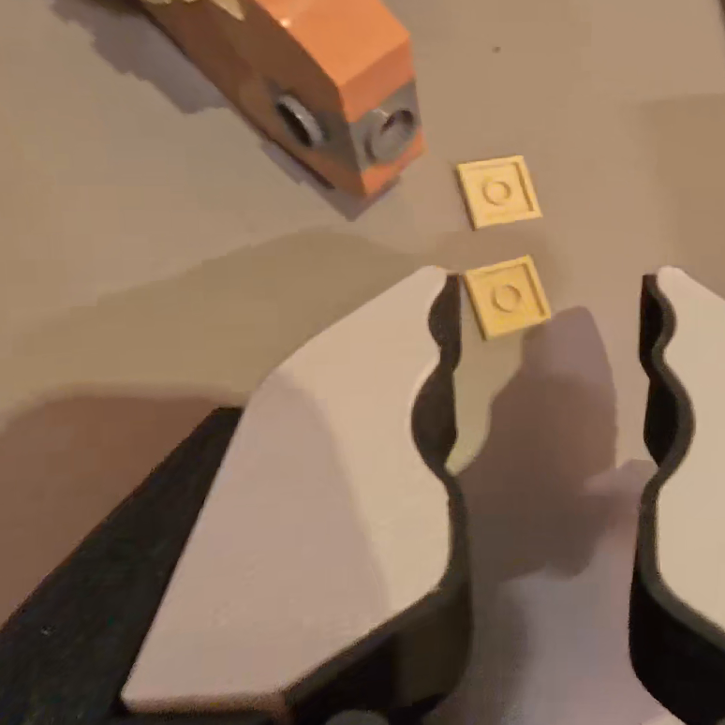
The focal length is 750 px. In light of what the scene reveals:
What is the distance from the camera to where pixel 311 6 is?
128 mm

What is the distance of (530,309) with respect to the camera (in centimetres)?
16.5

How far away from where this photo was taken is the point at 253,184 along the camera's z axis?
0.170 m

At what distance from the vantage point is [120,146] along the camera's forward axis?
0.171m

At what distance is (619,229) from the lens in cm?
17.1
